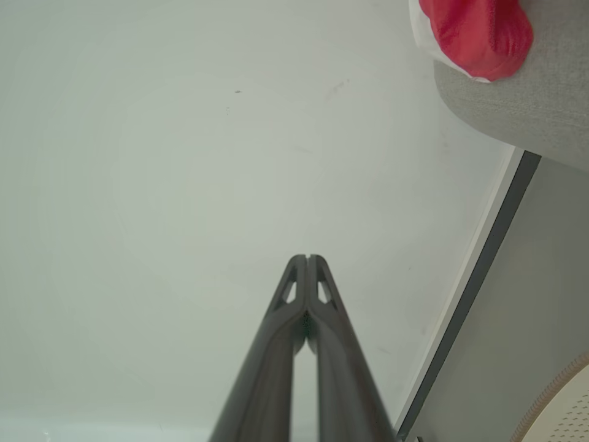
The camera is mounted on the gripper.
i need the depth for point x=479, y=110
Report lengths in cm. Approximately 30.4 cm.
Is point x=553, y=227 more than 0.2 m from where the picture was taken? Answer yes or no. yes
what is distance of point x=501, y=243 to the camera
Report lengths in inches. Depth: 25.3 in.
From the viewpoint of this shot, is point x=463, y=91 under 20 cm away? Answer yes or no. no
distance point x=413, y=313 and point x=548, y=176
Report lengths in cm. Just about 40.7 cm.
